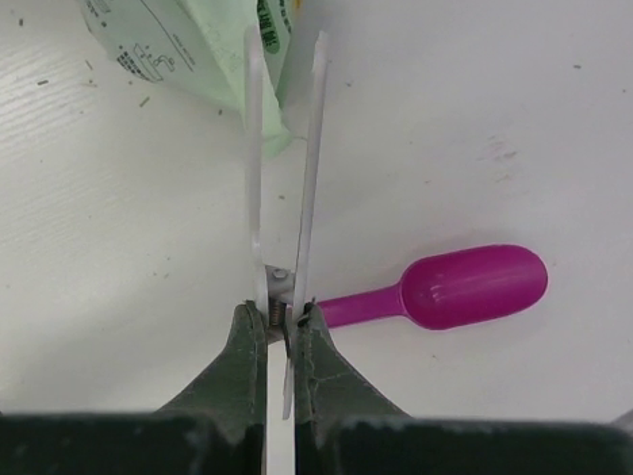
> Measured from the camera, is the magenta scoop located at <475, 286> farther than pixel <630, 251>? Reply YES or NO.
NO
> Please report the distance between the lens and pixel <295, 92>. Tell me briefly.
Depth: 426 millimeters.
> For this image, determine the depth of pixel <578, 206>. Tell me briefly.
About 488 millimeters.
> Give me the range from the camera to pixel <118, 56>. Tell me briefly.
Estimated at 315 millimeters.
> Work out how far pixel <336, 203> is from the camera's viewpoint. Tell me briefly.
Estimated at 438 millimeters.
